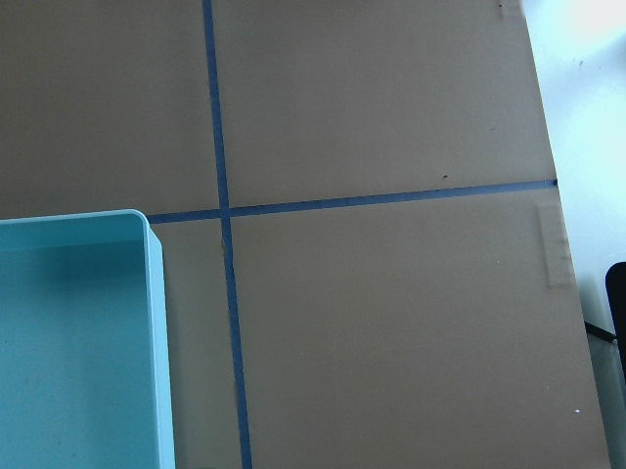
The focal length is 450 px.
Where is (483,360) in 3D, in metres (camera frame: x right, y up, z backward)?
(0.192, -0.144, -0.512)

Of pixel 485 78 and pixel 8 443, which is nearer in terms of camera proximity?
pixel 8 443

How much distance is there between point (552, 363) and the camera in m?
0.520

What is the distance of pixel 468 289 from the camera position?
0.523 m

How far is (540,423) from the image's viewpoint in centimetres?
50.8

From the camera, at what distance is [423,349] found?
0.506 metres

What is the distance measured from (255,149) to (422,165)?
198 millimetres

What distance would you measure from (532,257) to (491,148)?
14.1 centimetres

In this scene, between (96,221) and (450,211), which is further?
(450,211)

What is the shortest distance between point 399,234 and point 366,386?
0.569ft

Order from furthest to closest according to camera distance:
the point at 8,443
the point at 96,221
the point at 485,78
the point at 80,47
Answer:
1. the point at 485,78
2. the point at 80,47
3. the point at 8,443
4. the point at 96,221

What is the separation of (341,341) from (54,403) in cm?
29.8

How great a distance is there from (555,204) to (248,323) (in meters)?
0.394

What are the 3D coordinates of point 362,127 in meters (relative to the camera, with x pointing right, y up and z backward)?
(0.057, 0.126, -0.539)

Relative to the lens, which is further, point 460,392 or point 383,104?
point 383,104

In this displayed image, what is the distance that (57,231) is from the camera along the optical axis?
0.421 m

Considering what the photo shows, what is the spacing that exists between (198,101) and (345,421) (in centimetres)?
39.3

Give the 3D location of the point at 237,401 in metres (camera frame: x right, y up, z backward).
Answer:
(-0.081, -0.177, -0.475)

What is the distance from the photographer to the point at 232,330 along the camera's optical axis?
485mm

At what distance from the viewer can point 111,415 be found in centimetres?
45.4

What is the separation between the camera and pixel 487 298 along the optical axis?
52.4 cm

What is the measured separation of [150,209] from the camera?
49.5 cm

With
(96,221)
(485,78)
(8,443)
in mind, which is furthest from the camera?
(485,78)
